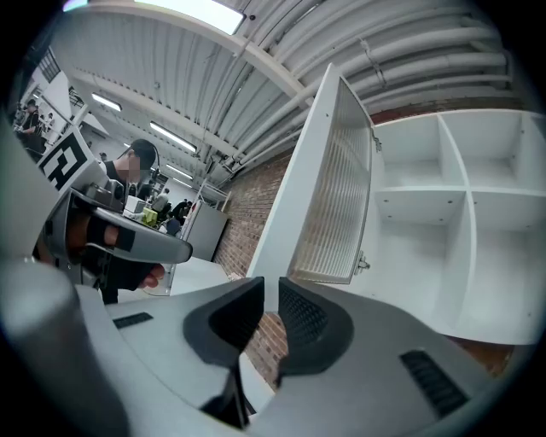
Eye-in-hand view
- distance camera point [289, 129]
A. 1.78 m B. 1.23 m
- B.
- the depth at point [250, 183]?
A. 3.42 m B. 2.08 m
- B.
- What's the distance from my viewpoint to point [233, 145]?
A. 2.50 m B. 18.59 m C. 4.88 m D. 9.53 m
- A.
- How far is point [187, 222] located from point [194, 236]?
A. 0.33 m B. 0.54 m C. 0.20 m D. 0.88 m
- A.
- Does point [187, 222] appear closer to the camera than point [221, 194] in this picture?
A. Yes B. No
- A.
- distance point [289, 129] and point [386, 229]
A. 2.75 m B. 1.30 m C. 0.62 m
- B.
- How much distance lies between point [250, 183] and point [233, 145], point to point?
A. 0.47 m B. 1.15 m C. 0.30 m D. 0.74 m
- B.
